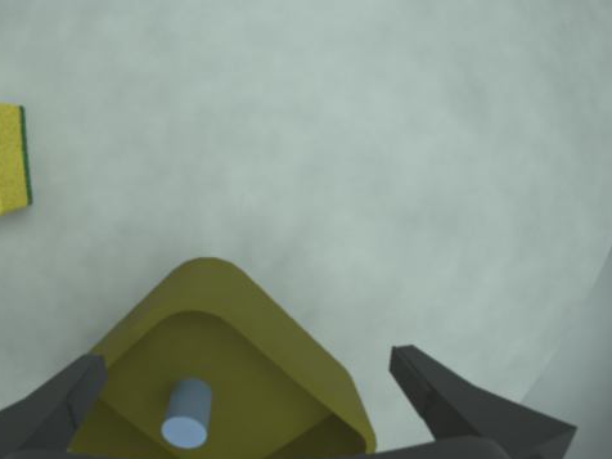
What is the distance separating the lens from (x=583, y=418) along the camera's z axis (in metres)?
1.416

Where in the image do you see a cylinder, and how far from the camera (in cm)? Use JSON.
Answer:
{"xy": [188, 413], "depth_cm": 20.9}

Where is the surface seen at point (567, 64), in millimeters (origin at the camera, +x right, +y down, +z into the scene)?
(225, -130, 241)

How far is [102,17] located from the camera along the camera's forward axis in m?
0.185

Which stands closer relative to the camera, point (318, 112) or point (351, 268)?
point (318, 112)

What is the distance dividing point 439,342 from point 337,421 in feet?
0.319

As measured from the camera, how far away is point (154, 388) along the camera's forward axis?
0.245 metres

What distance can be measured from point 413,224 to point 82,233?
221 mm

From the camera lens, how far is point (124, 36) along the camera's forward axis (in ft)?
0.628

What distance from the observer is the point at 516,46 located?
9.11 inches

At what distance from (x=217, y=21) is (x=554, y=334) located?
15.05 inches

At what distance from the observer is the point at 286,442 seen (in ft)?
0.893

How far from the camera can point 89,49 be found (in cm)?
18.9

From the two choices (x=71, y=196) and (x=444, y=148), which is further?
(x=444, y=148)

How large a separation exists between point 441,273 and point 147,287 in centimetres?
20.5

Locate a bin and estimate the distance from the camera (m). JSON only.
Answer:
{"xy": [233, 373], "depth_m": 0.250}

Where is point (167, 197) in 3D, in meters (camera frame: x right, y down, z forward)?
(-0.085, -0.020, 0.219)

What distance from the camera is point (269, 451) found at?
27.3 centimetres
